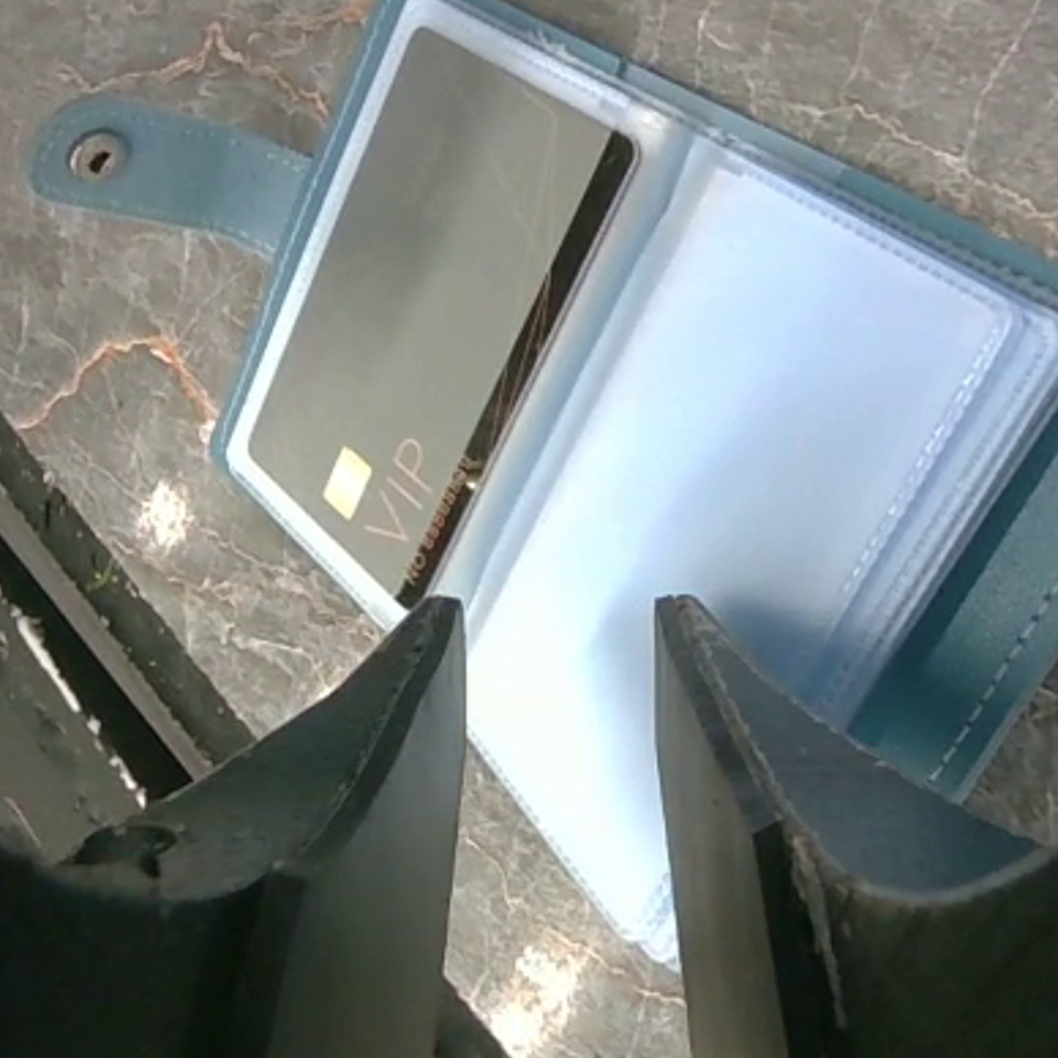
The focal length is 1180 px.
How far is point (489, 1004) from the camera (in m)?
0.201
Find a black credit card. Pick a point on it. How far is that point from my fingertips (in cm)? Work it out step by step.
Where the fingertips would meet: at (560, 620), depth ≈ 14.9 cm
Black credit card: at (492, 173), depth ≈ 18.8 cm
Forward = object depth - fingertip depth = 18.8 - 14.9 = 3.9 cm
Right of the fingertips ≈ -1.1 cm
Down from the fingertips ≈ -6.7 cm
Total distance = √(forward² + right² + down²) = √(3.9² + (-1.1)² + (-6.7)²) = 7.8 cm
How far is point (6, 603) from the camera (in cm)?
29.1
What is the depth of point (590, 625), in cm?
17.0
